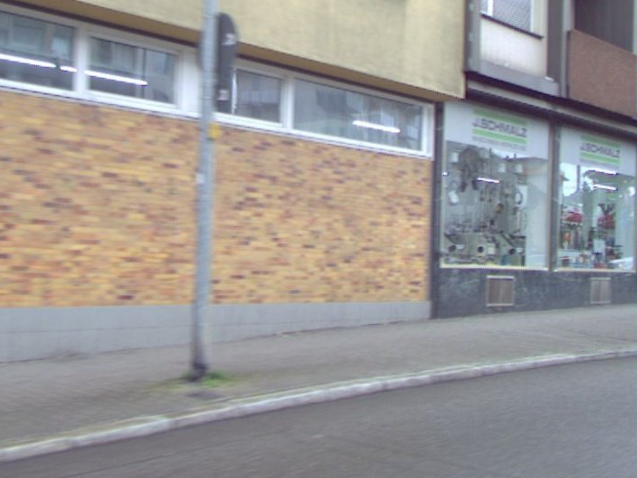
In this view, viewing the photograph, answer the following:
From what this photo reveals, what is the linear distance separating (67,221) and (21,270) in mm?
747

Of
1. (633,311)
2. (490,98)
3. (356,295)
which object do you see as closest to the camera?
(356,295)

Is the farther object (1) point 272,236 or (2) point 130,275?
(1) point 272,236

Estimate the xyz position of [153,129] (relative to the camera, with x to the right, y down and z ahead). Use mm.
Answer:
(-1910, -1219, 10189)

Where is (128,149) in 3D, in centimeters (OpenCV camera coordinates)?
(-214, -96, 991)

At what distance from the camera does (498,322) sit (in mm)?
14447

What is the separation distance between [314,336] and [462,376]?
8.44 feet

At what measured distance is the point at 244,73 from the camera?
40.4 feet

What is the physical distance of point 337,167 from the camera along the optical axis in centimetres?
1280

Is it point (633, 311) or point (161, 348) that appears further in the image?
point (633, 311)

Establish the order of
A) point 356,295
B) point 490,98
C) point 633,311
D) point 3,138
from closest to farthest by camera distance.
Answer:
1. point 3,138
2. point 356,295
3. point 490,98
4. point 633,311

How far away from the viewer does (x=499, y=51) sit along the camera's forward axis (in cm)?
1534

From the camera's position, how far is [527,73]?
1552cm

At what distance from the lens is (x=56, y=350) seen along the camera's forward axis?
9.21m

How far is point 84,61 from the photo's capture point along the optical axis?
11.5 meters

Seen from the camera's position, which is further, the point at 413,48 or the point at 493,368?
the point at 413,48

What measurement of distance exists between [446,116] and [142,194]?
6.30 meters

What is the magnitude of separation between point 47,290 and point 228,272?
267 centimetres

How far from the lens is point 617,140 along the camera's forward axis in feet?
64.3

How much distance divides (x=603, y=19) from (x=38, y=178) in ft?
45.2

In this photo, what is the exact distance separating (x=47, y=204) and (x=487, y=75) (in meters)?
8.43

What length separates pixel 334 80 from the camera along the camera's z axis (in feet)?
41.6

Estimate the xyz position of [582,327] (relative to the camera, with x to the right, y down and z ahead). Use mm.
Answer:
(3934, 1291, 14582)
